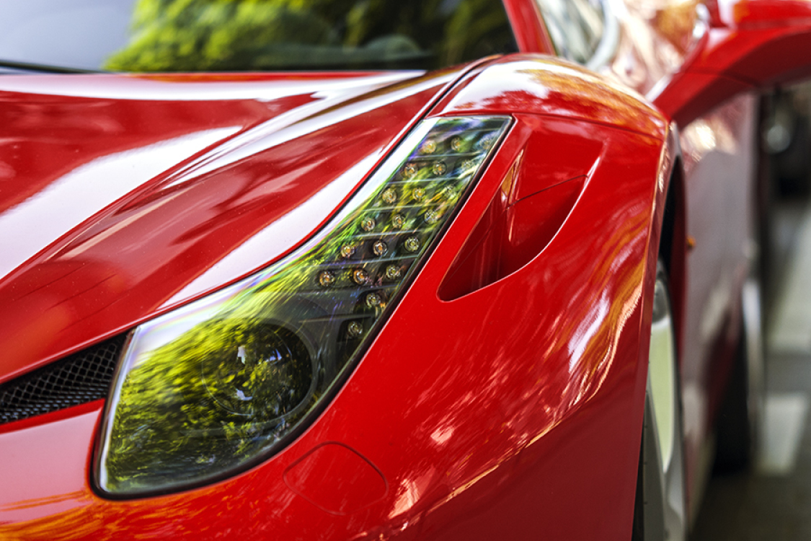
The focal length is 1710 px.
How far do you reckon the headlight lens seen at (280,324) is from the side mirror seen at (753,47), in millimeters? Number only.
1029
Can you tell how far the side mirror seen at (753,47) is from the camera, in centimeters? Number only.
252.5
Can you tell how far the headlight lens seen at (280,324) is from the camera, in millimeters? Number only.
1792
